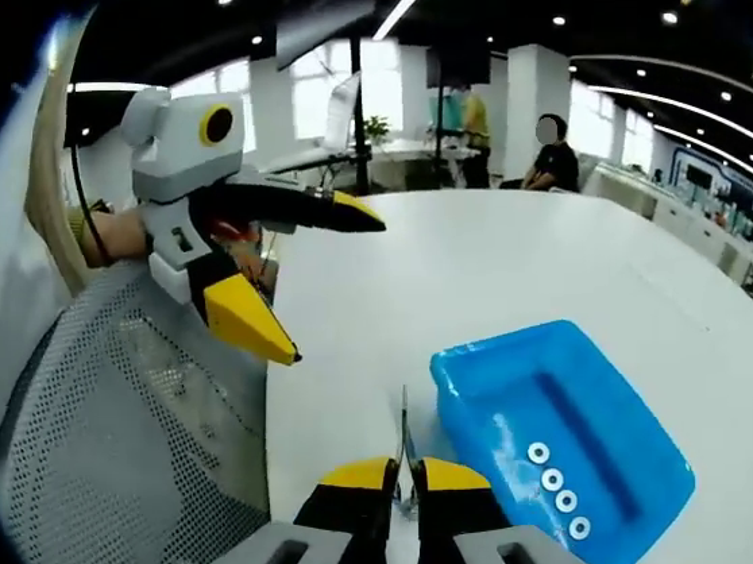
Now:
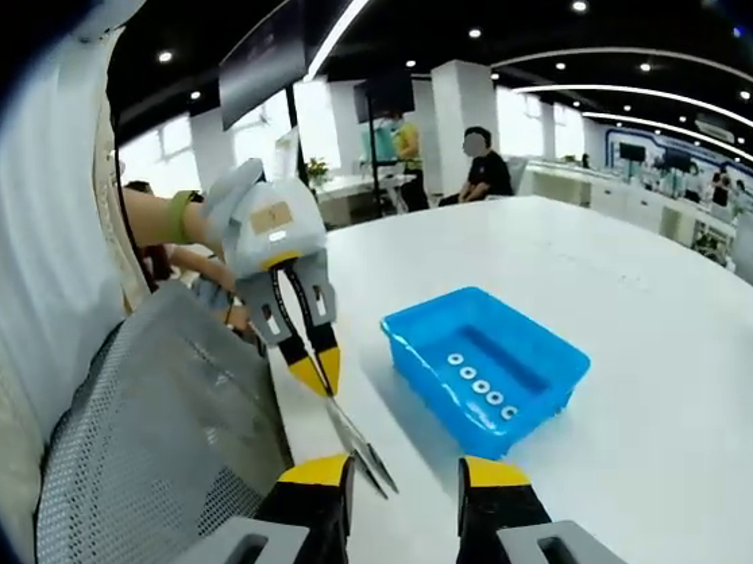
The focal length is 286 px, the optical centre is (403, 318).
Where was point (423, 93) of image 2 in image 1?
[498, 70]
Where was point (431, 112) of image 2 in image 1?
[503, 91]
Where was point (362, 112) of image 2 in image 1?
[432, 77]
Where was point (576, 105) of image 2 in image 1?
[650, 116]
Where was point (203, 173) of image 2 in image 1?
[257, 117]
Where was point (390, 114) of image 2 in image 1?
[461, 83]
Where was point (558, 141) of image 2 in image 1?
[626, 147]
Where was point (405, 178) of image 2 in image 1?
[469, 152]
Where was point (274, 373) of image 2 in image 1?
[270, 391]
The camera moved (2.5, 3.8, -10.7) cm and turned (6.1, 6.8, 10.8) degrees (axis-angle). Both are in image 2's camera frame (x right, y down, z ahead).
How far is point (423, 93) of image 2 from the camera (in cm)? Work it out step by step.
Same point in image 1: (498, 70)
Lens distortion: too large to triangulate
Depth by eye ≈ 354.5 cm
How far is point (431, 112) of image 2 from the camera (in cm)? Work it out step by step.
Same point in image 1: (503, 91)
Lens distortion: too large to triangulate
Depth by eye ≈ 373.2 cm
